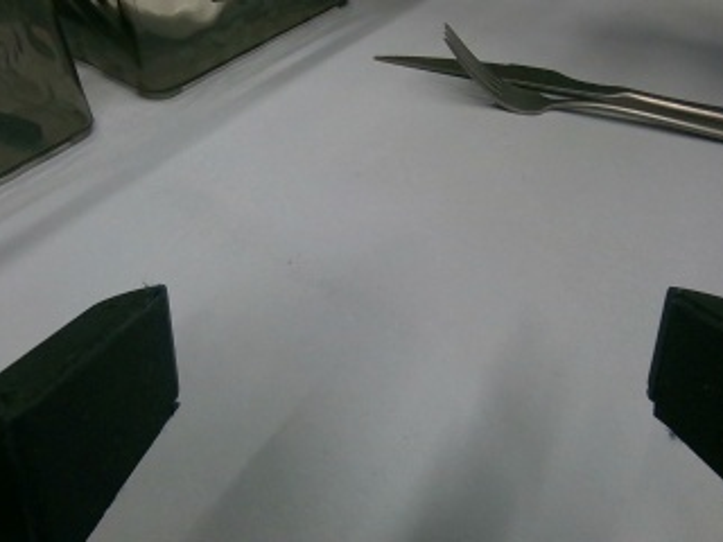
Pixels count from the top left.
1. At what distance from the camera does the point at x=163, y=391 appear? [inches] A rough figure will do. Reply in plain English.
Measured from the camera, the point at x=163, y=391 is 3 inches away.
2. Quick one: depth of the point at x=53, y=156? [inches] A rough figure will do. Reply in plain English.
In camera coordinates, the point at x=53, y=156 has a depth of 7 inches.
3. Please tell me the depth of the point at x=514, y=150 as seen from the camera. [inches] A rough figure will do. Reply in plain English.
Looking through the camera, the point at x=514, y=150 is about 8 inches away.
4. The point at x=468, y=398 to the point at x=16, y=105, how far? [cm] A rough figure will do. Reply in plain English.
The point at x=468, y=398 and the point at x=16, y=105 are 17 centimeters apart.
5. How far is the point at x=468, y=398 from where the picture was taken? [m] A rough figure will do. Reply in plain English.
The z-distance from the camera to the point at x=468, y=398 is 0.14 meters.
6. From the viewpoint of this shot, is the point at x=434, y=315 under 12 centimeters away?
no
